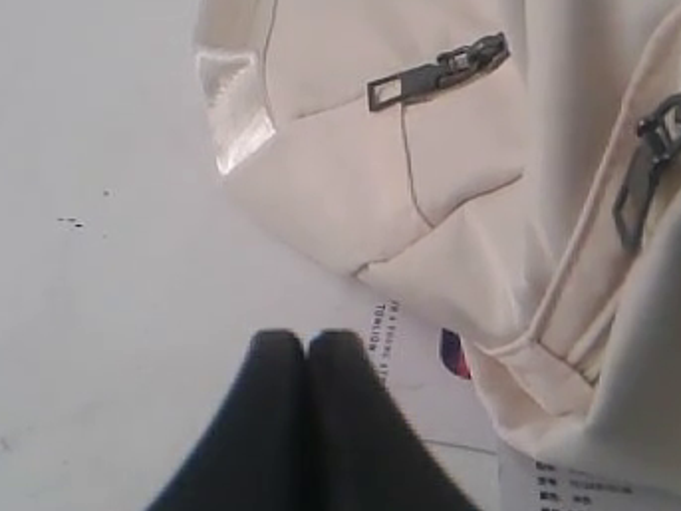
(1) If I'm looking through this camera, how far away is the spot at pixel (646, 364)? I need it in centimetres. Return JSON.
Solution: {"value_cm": 17.2}
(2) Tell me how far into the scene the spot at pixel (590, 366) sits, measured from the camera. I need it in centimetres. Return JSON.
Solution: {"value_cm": 20.1}
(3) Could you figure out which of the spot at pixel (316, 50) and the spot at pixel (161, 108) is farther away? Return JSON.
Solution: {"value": "spot at pixel (161, 108)"}
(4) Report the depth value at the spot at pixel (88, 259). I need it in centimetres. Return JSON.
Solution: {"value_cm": 28.0}
